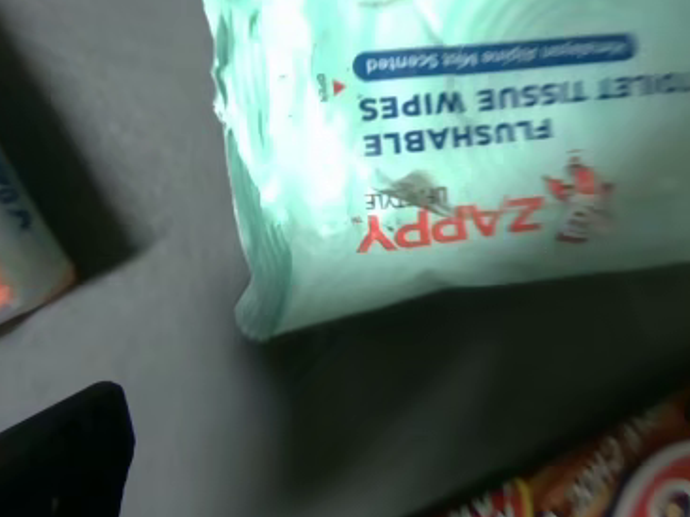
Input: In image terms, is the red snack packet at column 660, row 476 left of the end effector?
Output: no
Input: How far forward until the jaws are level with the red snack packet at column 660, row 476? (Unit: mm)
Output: 21 millimeters
